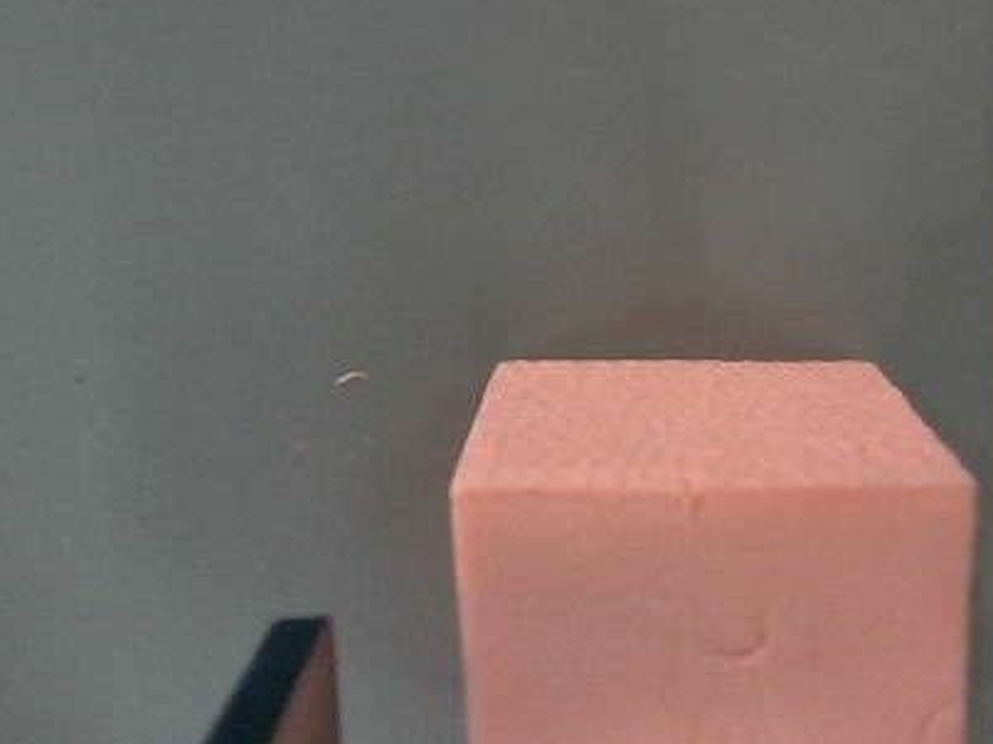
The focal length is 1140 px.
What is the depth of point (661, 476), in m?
0.128
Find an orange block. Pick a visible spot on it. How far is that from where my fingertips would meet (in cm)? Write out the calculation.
Where the fingertips would meet: pixel (676, 637), depth ≈ 16.0 cm
Orange block: pixel (715, 555), depth ≈ 12.6 cm
Forward = object depth - fingertip depth = 12.6 - 16.0 = -3.4 cm
Right of the fingertips ≈ 0.2 cm
Down from the fingertips ≈ -2.1 cm
Straight-line distance = √(forward² + right² + down²) = √((-3.4)² + 0.2² + (-2.1)²) = 4.0 cm
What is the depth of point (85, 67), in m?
0.183
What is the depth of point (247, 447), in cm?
18.9
